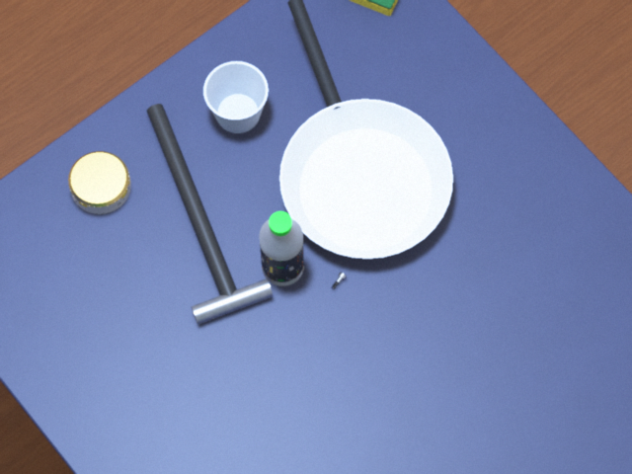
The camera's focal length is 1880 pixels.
Give me the depth of the pan at (362, 169). Measure in centimeters. Number only.
266
Along the viewing direction, how far away is the hammer at (203, 230)? Measure in centimeters. Number only.
260
Say whether point (111, 153) is located less than 400 cm from the camera that shot this.
Yes
